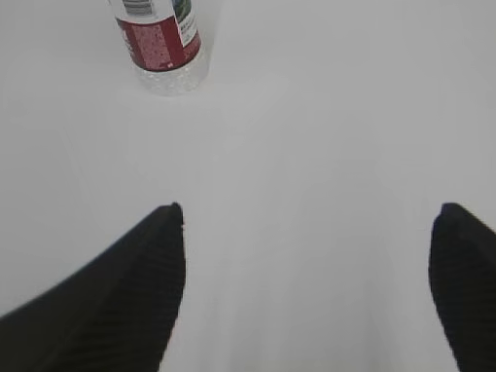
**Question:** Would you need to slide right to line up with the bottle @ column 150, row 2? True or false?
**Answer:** False.

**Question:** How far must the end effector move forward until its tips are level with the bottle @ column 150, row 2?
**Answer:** Something like 10.5 inches.

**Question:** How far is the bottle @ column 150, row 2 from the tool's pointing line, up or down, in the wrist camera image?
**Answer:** 0.2 inches up.

